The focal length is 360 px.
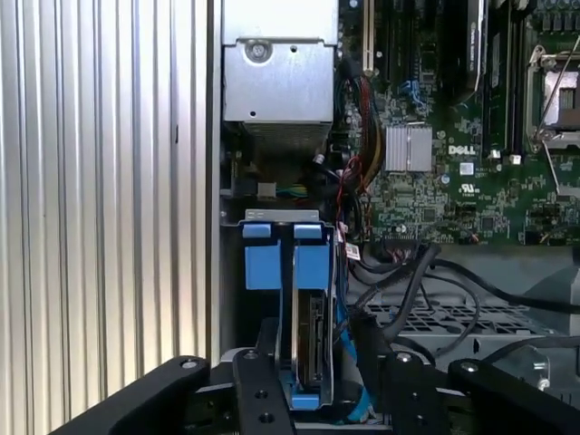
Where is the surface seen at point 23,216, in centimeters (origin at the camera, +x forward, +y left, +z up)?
(35.9, 27.0, 0.6)

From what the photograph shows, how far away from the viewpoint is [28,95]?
0.355m

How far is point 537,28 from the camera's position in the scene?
0.344m

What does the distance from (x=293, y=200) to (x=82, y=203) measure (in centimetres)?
22.1

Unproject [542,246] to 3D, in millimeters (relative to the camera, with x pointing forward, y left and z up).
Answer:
(364, -259, -25)

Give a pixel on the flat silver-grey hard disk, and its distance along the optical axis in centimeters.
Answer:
[313, 349], 22.2 centimeters

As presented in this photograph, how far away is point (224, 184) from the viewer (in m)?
0.226

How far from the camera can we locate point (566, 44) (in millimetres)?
345

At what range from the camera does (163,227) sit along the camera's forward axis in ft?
1.185

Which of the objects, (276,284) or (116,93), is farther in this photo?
(116,93)

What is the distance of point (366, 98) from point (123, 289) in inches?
11.47

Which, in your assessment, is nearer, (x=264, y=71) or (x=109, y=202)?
(x=264, y=71)

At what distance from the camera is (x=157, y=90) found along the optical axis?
35.9 cm

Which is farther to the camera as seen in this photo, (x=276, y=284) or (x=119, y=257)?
(x=119, y=257)

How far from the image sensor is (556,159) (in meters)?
0.351

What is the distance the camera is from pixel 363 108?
0.922 feet

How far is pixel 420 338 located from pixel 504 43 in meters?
0.279

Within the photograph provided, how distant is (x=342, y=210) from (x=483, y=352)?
155 mm
